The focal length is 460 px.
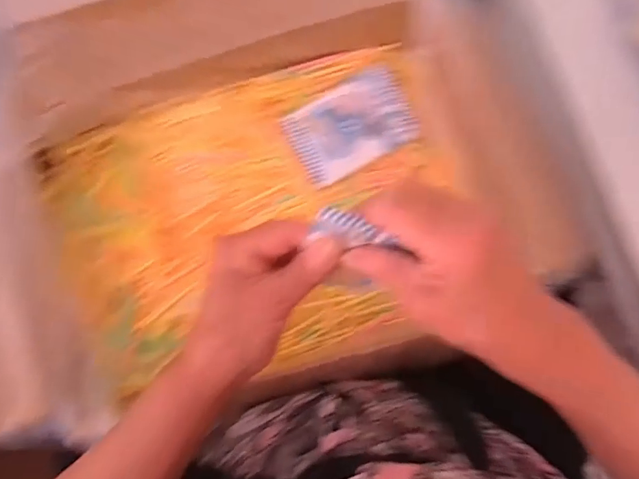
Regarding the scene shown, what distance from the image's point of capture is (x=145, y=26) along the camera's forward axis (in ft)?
1.437

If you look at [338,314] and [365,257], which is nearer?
[365,257]

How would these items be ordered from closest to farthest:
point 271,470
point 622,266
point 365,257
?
point 365,257 < point 271,470 < point 622,266

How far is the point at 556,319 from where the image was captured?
246 millimetres

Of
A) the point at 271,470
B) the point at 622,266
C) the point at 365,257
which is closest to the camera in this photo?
the point at 365,257

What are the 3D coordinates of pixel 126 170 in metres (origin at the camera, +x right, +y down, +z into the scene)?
(-0.186, -0.067, 0.459)

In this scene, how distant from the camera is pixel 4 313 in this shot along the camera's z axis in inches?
14.91

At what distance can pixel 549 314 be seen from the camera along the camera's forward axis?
0.243 meters

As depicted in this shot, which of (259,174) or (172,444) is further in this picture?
(259,174)

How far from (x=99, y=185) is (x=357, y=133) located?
248 millimetres

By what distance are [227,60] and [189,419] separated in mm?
308

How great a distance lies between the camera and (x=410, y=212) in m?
0.225

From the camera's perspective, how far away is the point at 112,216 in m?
0.439

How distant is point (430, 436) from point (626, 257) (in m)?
0.225

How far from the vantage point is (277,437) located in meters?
0.326

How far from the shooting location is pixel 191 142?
0.430 metres

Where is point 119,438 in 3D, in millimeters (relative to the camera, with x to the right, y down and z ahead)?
(-118, 119, 276)

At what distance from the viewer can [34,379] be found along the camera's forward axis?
369mm

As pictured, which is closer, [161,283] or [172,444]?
[172,444]

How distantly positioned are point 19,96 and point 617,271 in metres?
0.524

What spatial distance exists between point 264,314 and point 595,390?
19.7 centimetres

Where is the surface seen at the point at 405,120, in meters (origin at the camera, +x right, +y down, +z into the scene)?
(0.080, -0.110, 0.425)

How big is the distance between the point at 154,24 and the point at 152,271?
0.754 feet
